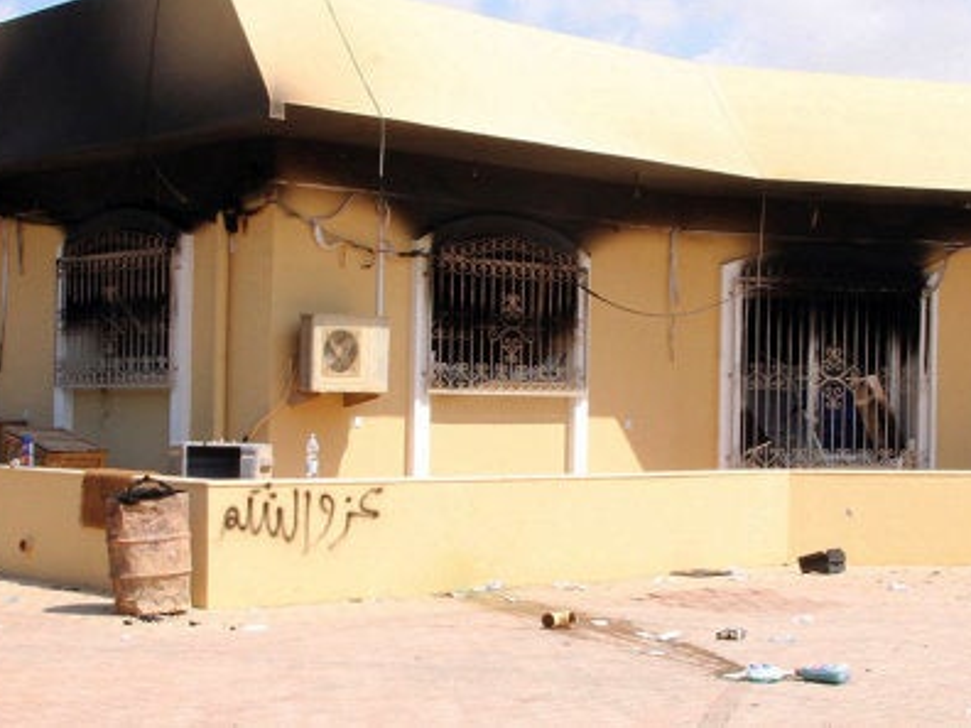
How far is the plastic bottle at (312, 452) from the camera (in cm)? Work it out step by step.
Edge pixels: (313, 433), (312, 477)
True size ≈ 38.1 cm
Size in the image = √((313 − 312)² + (477 − 433)²) = 44 px
Focal length ≈ 1470 px
Distance from the camera = focal length × true size ÷ size in the image = 1470 × 38.1 ÷ 44 = 1272.9 cm
